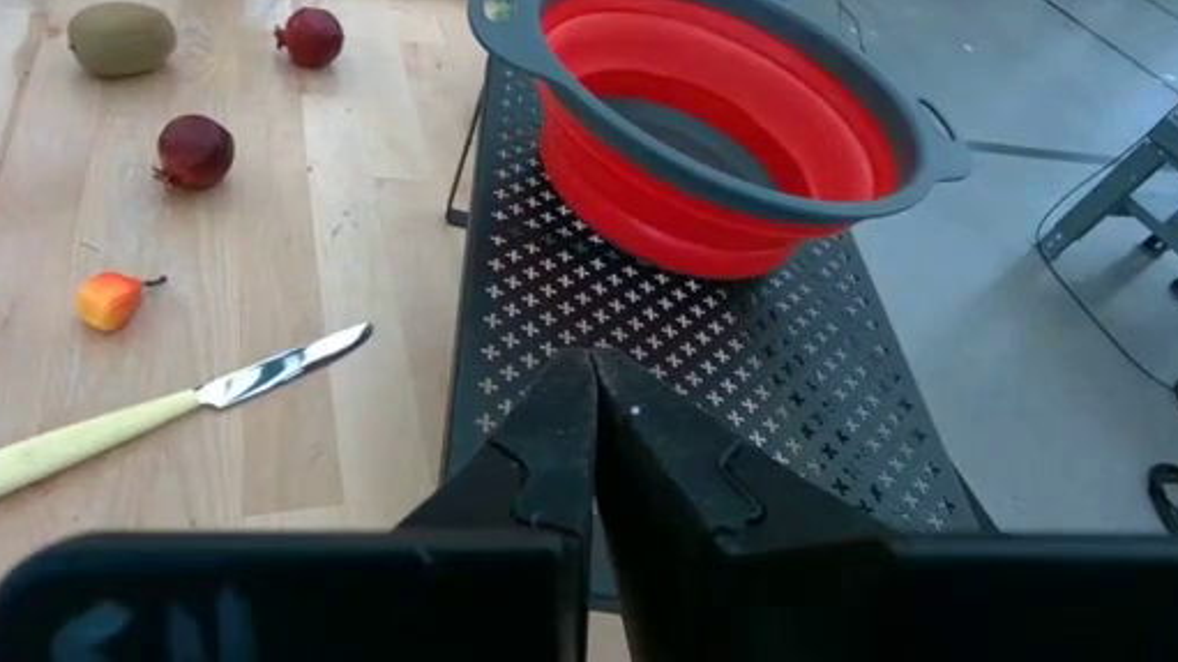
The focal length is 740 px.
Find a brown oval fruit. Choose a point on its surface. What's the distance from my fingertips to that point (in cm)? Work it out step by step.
Where the fingertips would meet: pixel (584, 374), depth: about 10.9 cm
Brown oval fruit: pixel (123, 31), depth: about 53.0 cm
Forward = object depth - fingertip depth = 53.0 - 10.9 = 42.1 cm
Right of the fingertips: about -29.2 cm
Down from the fingertips: about -17.6 cm
Straight-line distance = sqrt(forward^2 + right^2 + down^2) = sqrt(42.1^2 + (-29.2)^2 + (-17.6)^2) = 54.2 cm
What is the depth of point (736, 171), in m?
0.432
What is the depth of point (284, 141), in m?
0.554
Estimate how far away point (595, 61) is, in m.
0.399
